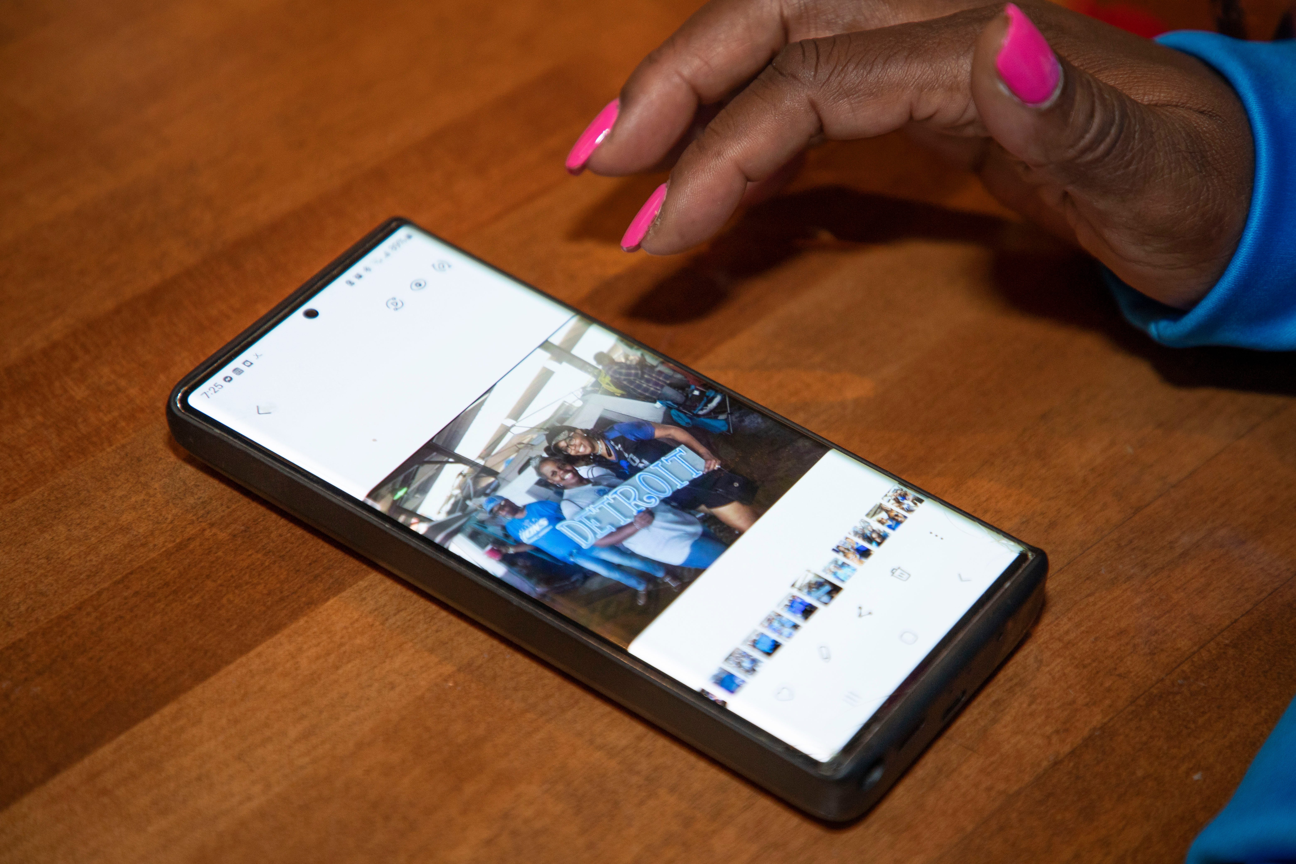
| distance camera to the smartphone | 31cm |
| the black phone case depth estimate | 29cm |
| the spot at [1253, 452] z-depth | 33cm |
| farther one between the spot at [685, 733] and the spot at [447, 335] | the spot at [447, 335] |
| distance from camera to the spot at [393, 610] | 31cm |
